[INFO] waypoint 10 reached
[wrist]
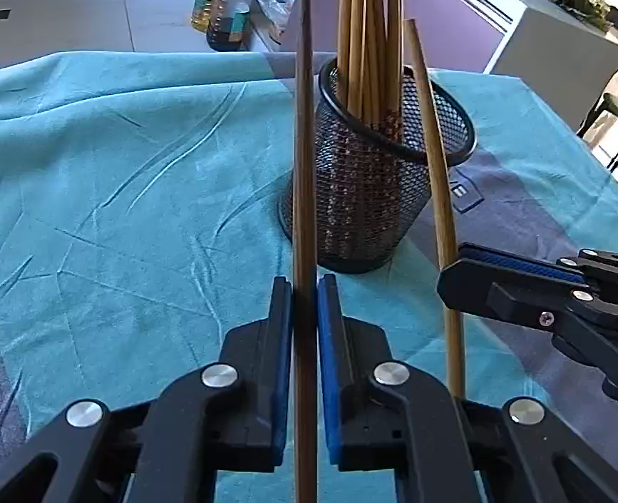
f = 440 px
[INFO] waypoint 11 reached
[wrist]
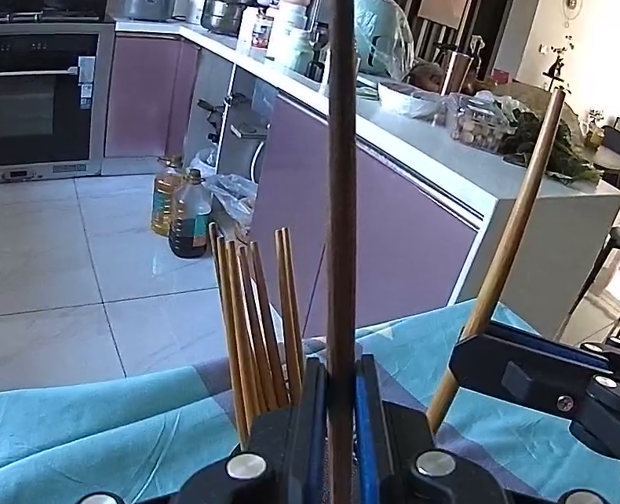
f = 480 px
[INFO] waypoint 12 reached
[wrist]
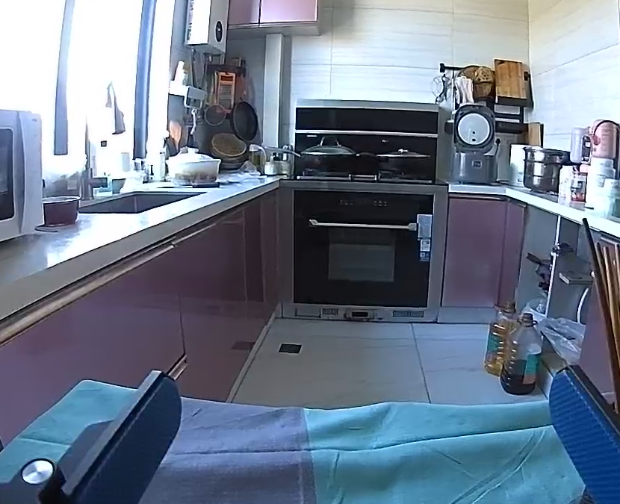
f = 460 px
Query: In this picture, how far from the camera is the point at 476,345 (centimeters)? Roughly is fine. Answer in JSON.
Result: {"estimate_cm": 217}
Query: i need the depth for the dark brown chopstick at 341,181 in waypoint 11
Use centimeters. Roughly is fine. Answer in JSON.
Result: {"estimate_cm": 11}
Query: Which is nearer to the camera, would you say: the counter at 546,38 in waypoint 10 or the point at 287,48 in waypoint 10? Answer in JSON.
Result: {"estimate": "counter at 546,38 in waypoint 10"}
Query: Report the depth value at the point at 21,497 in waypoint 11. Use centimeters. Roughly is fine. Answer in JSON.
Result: {"estimate_cm": 25}
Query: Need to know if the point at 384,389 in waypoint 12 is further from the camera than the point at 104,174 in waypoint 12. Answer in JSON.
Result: {"estimate": true}
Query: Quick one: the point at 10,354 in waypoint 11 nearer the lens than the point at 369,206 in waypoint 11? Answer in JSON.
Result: {"estimate": false}
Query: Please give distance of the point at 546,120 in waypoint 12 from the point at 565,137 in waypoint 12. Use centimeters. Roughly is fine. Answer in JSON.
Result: {"estimate_cm": 29}
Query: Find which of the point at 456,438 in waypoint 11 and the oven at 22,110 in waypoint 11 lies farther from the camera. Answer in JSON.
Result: {"estimate": "oven at 22,110 in waypoint 11"}
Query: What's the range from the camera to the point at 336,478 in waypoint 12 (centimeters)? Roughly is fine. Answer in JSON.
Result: {"estimate_cm": 32}
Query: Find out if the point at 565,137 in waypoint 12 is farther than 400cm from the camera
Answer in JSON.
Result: {"estimate": false}
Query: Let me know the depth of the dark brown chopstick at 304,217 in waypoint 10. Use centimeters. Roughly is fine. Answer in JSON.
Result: {"estimate_cm": 12}
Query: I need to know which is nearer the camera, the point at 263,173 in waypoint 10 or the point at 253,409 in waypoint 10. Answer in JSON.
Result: {"estimate": "point at 253,409 in waypoint 10"}
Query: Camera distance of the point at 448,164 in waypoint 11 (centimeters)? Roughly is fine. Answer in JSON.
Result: {"estimate_cm": 84}
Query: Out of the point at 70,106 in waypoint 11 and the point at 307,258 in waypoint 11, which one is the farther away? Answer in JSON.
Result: {"estimate": "point at 70,106 in waypoint 11"}
